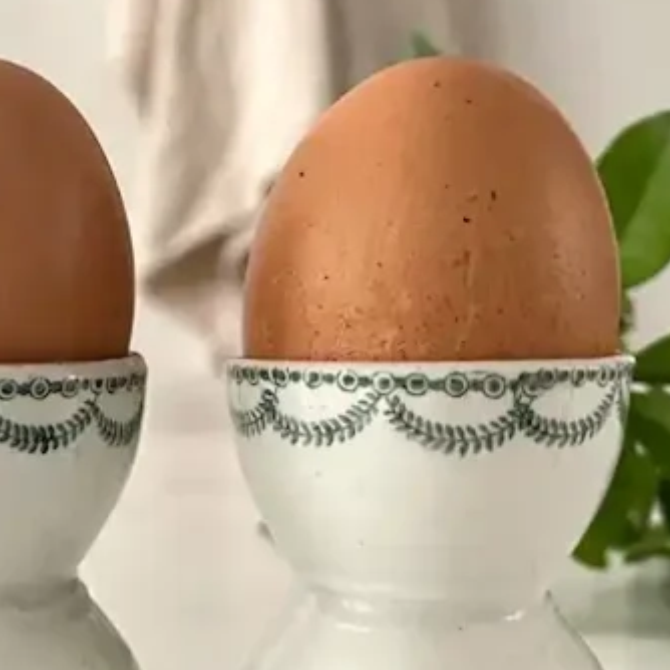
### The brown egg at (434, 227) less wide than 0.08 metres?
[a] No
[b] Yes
[b]

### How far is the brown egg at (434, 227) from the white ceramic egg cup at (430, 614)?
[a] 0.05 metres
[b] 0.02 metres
[a]

